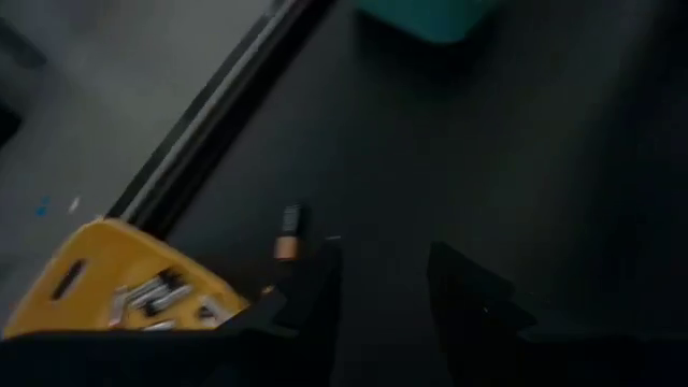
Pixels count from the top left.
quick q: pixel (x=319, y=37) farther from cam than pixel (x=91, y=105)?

No.

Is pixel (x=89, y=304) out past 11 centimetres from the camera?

Yes.

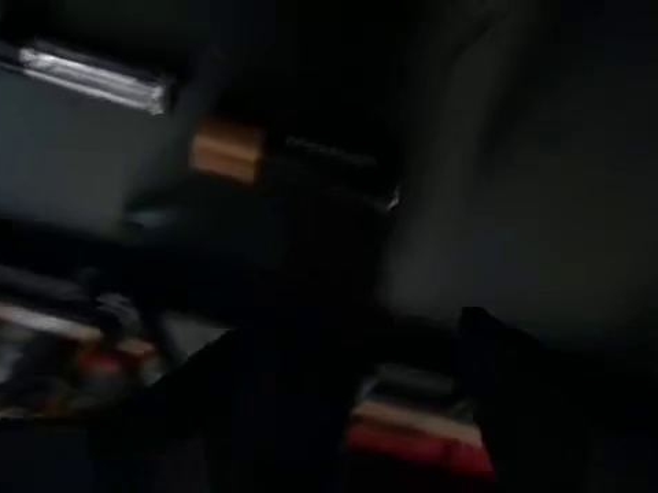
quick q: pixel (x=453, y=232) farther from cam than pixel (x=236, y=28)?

Yes.

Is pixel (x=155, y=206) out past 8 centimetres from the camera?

Yes.

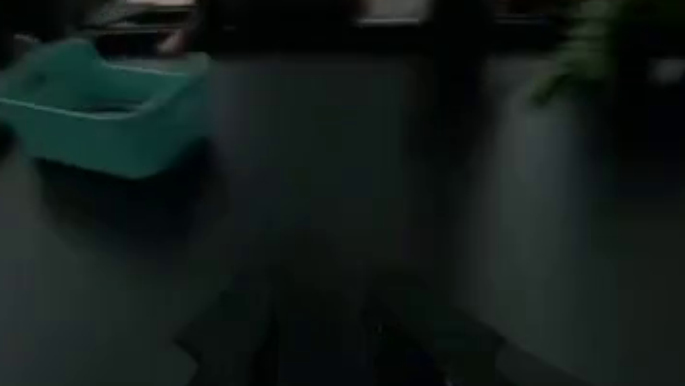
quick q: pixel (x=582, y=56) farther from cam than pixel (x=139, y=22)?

No.

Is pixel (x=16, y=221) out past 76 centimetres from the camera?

No.

